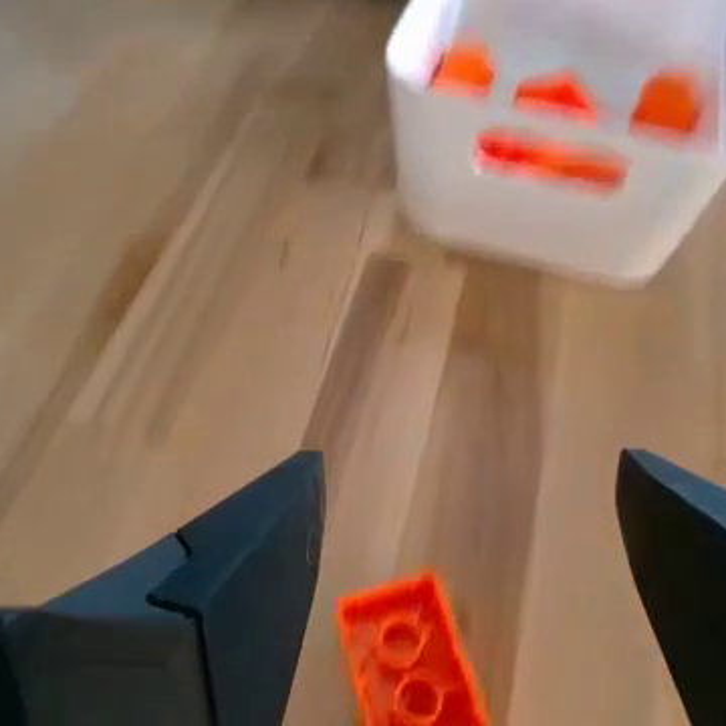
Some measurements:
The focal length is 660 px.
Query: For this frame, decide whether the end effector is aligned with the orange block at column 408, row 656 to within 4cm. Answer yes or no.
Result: no
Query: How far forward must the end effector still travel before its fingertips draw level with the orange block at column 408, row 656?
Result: Close to 4.4cm.
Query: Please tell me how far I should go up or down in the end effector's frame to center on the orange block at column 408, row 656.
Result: The gripper should go 8.3cm down.
